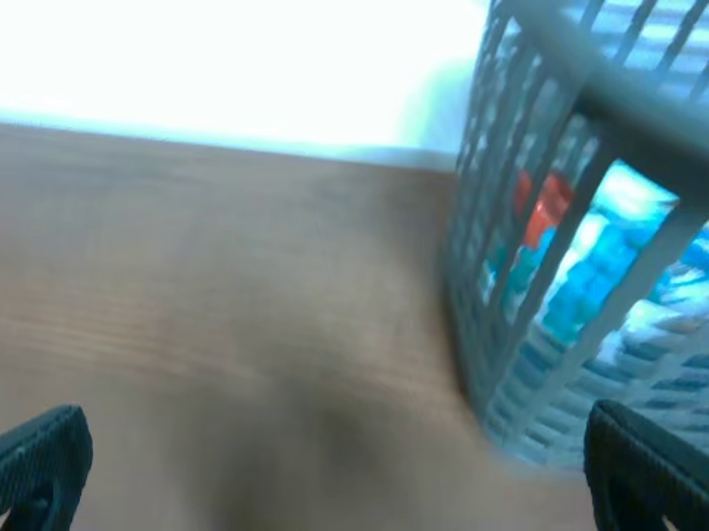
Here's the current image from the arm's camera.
Q1. is pixel 235,182 nearer to camera compared to pixel 169,255
A1. no

Q2. is pixel 278,508 nearer to camera compared to pixel 112,263
A2. yes

Q3. is pixel 380,381 nearer to camera compared to pixel 531,143
A3. no

